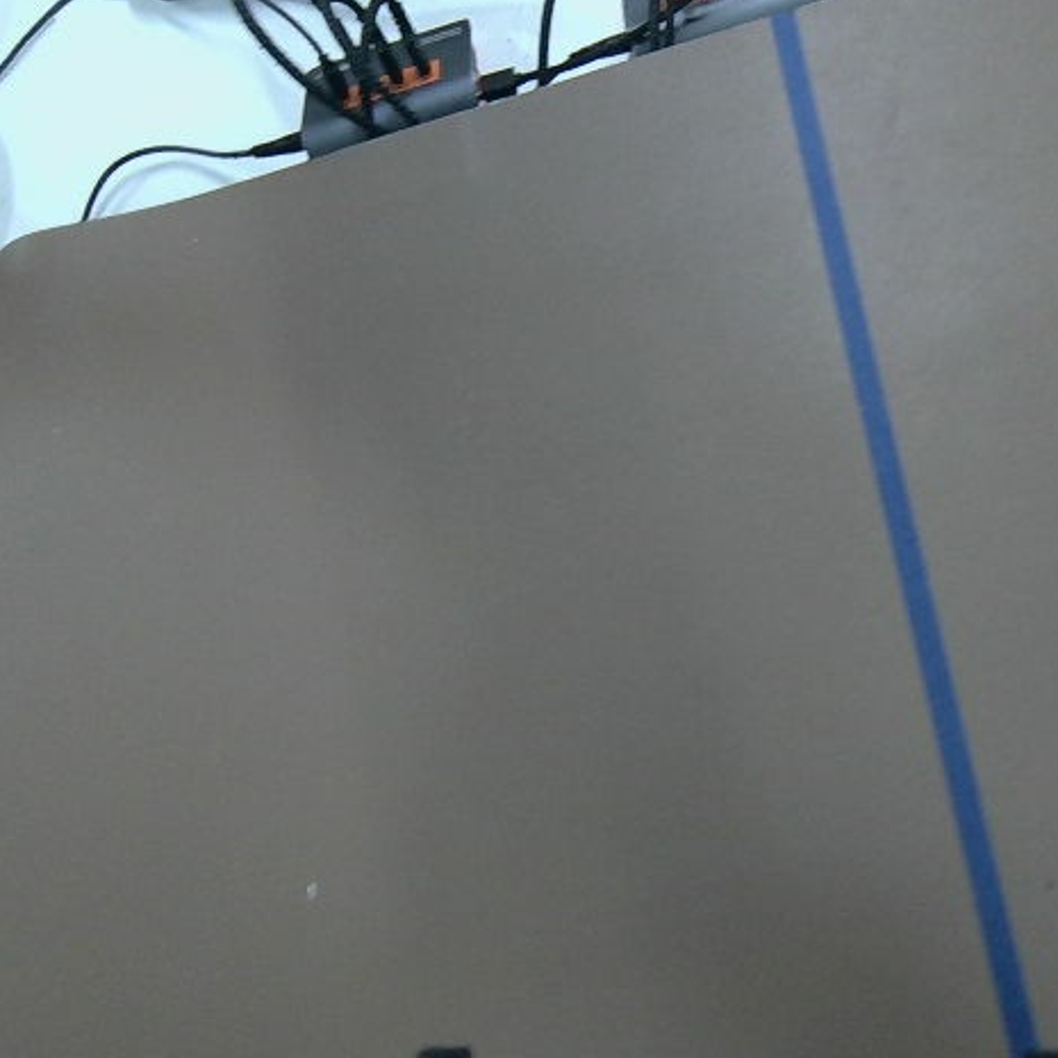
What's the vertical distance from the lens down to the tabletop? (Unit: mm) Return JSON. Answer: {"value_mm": 391}
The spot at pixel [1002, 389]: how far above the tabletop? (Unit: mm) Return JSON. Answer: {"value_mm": 0}
